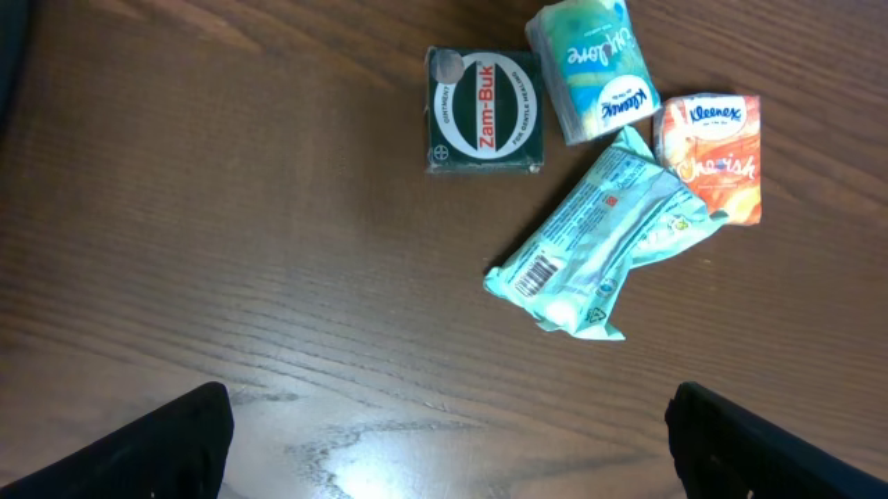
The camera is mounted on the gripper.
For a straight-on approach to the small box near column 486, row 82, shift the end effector 0.020 m right and 0.047 m up.
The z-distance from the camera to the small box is 0.238 m.
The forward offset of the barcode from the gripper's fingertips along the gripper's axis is 0.144 m.
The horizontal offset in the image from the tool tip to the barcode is 0.053 m right.
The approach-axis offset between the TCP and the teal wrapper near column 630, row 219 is 0.153 m.
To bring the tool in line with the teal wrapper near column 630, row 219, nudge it right.
